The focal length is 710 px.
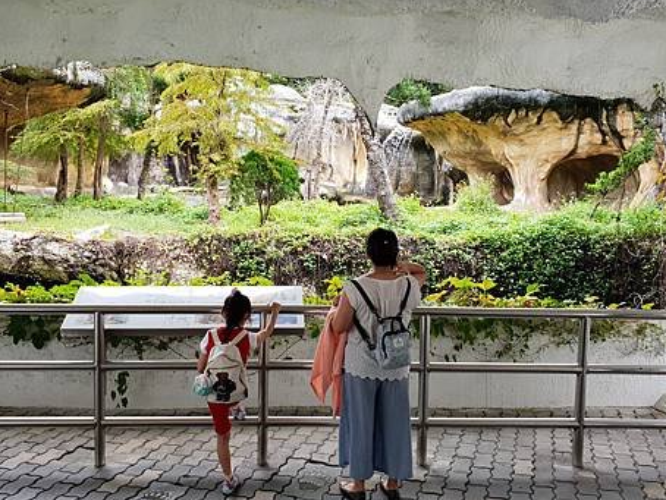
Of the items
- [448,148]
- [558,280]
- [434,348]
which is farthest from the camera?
[448,148]

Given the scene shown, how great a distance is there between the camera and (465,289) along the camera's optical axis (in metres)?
6.41

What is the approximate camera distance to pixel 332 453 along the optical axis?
438cm

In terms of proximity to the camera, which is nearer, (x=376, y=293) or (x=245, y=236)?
(x=376, y=293)

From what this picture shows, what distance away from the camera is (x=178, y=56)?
15.6 ft

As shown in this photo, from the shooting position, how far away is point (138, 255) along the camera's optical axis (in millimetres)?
9121

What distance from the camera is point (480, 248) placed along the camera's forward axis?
822cm

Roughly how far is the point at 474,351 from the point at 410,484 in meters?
1.74

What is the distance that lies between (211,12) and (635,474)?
153 inches

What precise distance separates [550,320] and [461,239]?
2.88 metres

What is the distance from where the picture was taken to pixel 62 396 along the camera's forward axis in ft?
16.9

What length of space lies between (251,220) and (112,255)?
8.74 ft

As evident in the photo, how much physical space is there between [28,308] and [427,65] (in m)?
3.07

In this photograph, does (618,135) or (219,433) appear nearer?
(219,433)

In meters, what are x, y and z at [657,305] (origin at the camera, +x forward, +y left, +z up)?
(6.03, -2.68, -0.46)

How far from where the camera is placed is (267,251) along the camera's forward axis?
8552 mm

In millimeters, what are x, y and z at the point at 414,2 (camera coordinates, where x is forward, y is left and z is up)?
(4088, -468, 1427)

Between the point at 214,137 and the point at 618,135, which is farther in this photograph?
the point at 618,135

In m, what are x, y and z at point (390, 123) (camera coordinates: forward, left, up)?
(18.76, -1.52, 3.33)

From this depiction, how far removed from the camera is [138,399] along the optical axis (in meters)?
5.20

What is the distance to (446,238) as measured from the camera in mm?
8447

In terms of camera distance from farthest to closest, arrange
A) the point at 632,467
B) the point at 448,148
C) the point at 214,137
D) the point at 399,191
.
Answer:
the point at 399,191, the point at 448,148, the point at 214,137, the point at 632,467

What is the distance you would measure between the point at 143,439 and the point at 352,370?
71.0 inches
